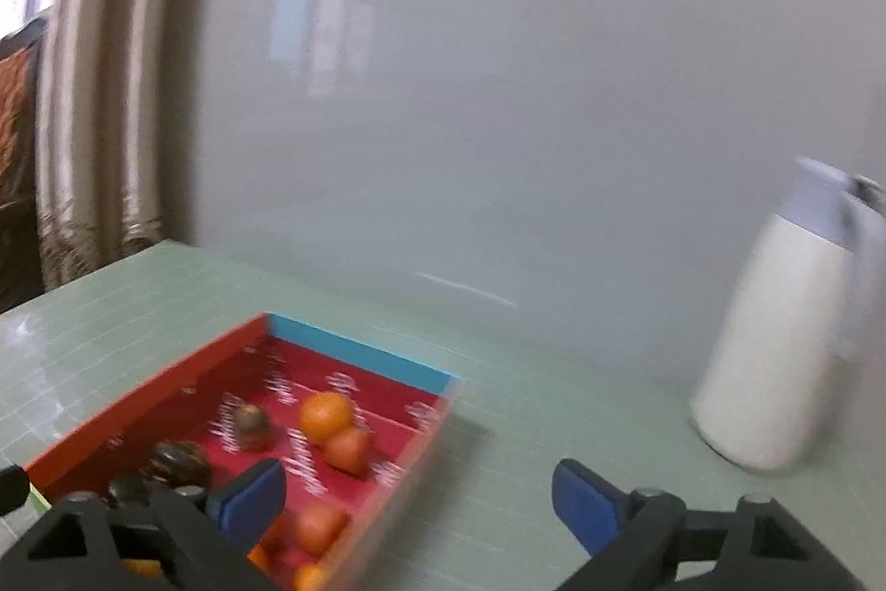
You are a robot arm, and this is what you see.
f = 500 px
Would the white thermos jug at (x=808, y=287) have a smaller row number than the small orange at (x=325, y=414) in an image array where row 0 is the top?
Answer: yes
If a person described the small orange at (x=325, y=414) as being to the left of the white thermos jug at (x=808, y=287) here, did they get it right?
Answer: yes
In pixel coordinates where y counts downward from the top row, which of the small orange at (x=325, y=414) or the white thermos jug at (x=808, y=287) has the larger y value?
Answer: the small orange
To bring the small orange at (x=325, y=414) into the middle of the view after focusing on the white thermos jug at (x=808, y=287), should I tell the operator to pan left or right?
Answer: left
